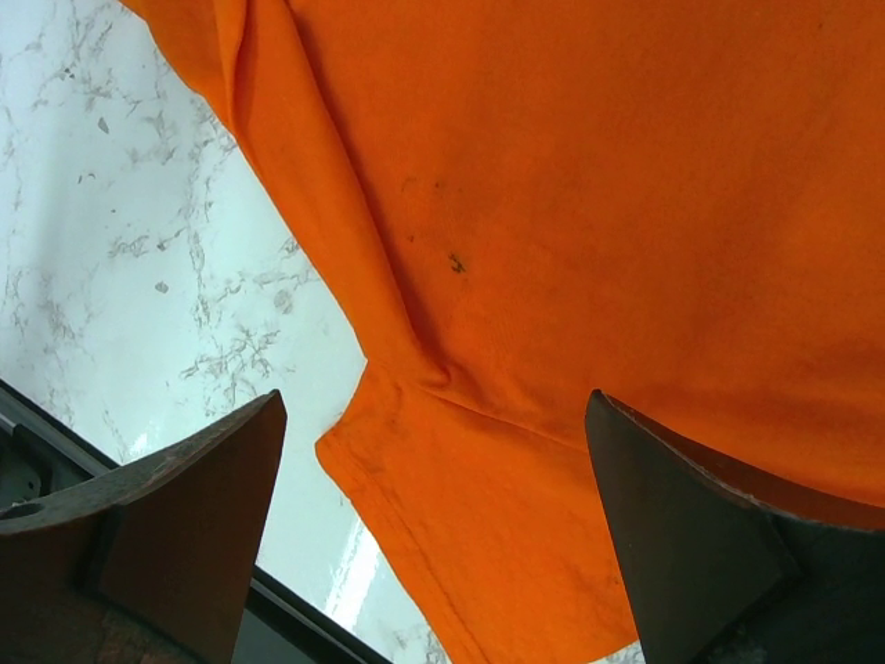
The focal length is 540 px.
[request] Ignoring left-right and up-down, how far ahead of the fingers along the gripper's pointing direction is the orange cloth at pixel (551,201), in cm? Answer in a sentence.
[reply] Projected onto the approach axis, the distance from the fingertips to the orange cloth at pixel (551,201) comes to 10.8 centimetres.
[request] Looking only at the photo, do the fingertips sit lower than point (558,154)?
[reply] Yes.
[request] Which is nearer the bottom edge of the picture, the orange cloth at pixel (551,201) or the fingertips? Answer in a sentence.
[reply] The fingertips are closer to the bottom edge than the orange cloth at pixel (551,201).
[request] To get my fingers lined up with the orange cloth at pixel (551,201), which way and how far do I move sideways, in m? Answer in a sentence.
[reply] In the left-right direction, the orange cloth at pixel (551,201) is displaced from the claw by 0.049 metres to the right.
